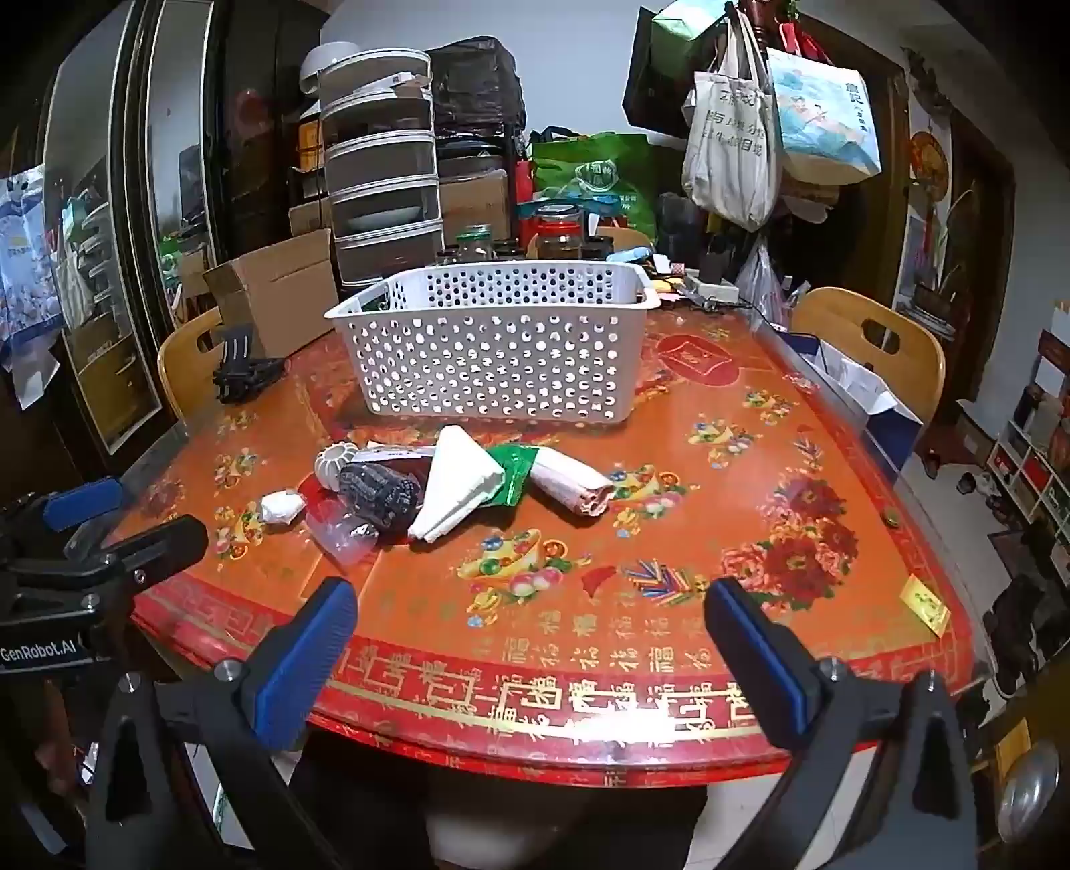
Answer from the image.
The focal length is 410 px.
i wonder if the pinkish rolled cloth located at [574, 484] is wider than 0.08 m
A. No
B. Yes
A.
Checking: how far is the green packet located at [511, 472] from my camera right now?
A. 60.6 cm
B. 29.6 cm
B.
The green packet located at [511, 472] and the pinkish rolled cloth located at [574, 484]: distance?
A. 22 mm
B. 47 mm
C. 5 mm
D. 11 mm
B.
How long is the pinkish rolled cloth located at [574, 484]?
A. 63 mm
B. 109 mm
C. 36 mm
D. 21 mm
A.
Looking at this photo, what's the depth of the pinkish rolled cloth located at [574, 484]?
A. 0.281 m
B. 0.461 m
A.
